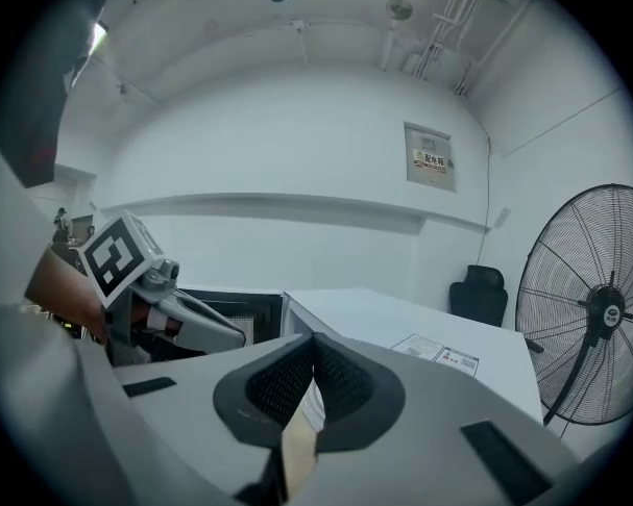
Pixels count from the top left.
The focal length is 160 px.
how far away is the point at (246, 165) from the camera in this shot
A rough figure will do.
~108 cm.
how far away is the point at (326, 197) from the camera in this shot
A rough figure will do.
~106 cm.
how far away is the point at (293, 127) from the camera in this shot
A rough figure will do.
~105 cm.
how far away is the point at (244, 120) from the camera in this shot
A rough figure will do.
~108 cm.
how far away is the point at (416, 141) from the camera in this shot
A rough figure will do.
~101 cm.
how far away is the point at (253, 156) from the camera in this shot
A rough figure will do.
~107 cm.
